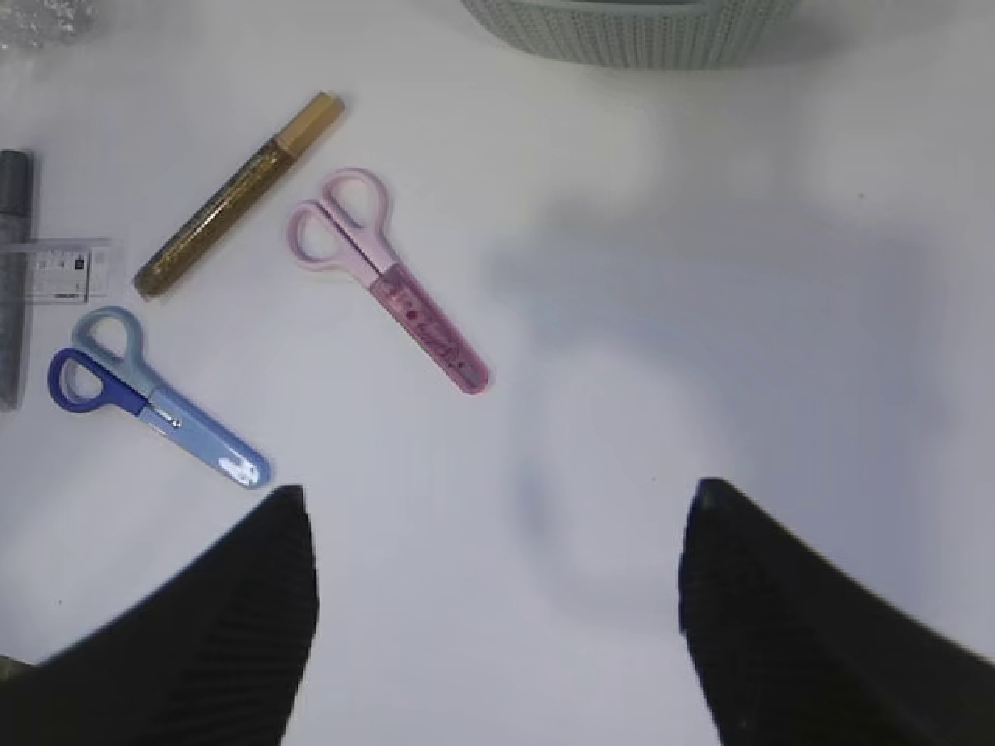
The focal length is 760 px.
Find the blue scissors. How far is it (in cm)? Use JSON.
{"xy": [148, 411], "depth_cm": 36.2}
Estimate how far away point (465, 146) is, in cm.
34.9
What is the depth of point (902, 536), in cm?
29.7
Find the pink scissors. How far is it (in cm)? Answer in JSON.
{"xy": [391, 280], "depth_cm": 34.6}
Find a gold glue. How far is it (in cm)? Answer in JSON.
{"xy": [241, 193], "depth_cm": 35.8}
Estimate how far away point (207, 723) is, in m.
0.079
